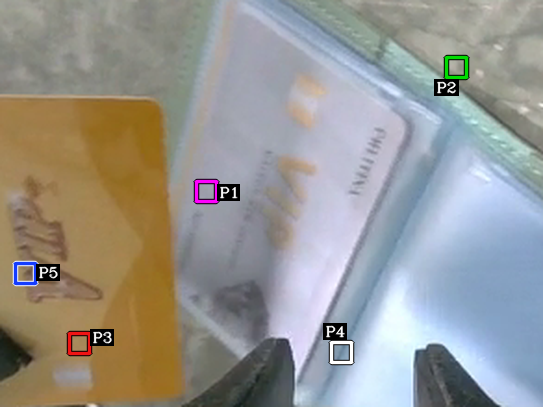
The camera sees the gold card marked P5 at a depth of 0.17 metres.
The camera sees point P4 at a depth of 0.18 metres.
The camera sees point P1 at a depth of 0.21 metres.
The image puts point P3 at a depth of 0.18 metres.
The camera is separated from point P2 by 0.15 metres.
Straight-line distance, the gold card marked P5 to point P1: 0.06 metres.
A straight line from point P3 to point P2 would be 0.11 metres long.
